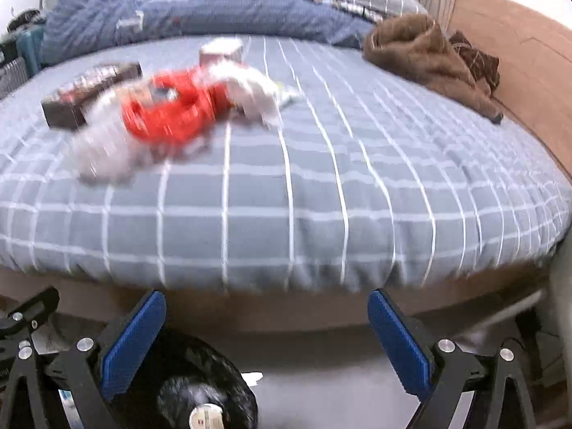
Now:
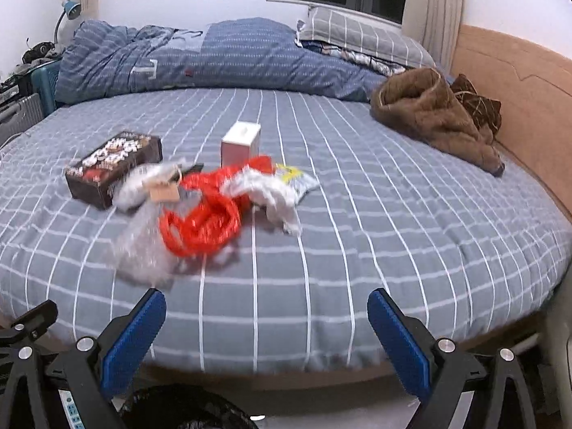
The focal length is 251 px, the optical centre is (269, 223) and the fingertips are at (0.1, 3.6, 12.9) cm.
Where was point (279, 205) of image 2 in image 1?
[257, 95]
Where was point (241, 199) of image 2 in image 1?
[216, 92]
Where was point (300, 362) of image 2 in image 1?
[282, 271]
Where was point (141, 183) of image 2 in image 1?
[115, 93]
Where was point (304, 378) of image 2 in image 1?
[291, 309]
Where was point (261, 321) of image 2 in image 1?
[232, 212]
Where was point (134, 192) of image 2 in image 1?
[106, 103]
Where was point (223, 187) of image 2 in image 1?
[196, 78]
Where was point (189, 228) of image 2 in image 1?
[156, 116]
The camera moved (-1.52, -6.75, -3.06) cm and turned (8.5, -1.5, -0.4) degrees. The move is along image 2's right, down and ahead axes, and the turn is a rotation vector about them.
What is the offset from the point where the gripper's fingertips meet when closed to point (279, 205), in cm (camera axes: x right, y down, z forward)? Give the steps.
Same point in image 1: (257, 95)
Lens distortion: too large to triangulate
Depth by eye ≈ 25.6 cm
Right of the camera = (x - centre x) · depth / focal length = (279 - 269) · 25.6 / 251 = 1.0 cm
Down from the camera = (y - centre y) · depth / focal length = (205 - 223) · 25.6 / 251 = -1.8 cm
Offset = (right, down, depth) - fingertips = (1.0, -1.8, 25.6) - (0.1, 3.6, 12.9) = (0.9, -5.4, 12.7) cm
If I closed now, would that point be between the fingertips? no
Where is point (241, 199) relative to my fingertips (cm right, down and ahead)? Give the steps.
Same point in image 1: (216, 92)
Lens distortion: too large to triangulate
Depth by eye ≈ 26.9 cm
Right of the camera = (x - centre x) · depth / focal length = (241 - 269) · 26.9 / 251 = -3.0 cm
Down from the camera = (y - centre y) · depth / focal length = (199 - 223) · 26.9 / 251 = -2.6 cm
Offset = (right, down, depth) - fingertips = (-3.0, -2.6, 26.9) - (0.1, 3.6, 12.9) = (-3.1, -6.2, 14.0) cm
If I closed now, would that point be between the fingertips? no
